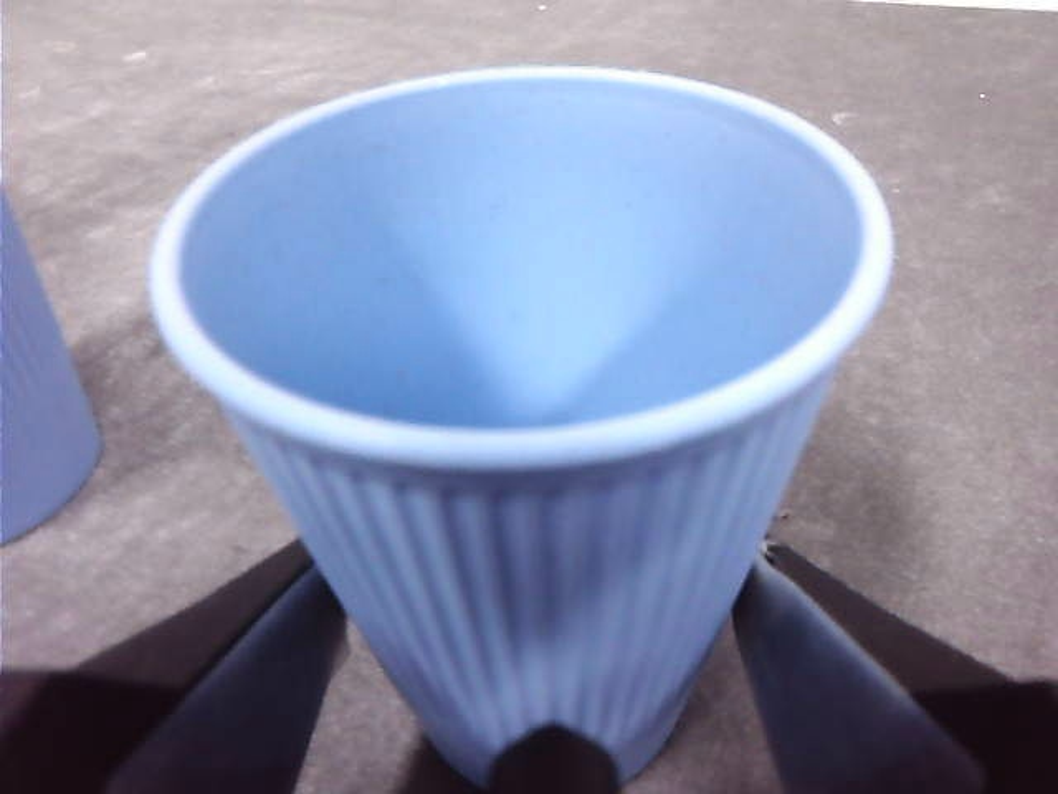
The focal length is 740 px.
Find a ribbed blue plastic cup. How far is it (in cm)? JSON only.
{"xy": [531, 462], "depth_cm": 6.0}
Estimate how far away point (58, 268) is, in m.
0.281
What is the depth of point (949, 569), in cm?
16.7
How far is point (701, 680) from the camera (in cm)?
15.1
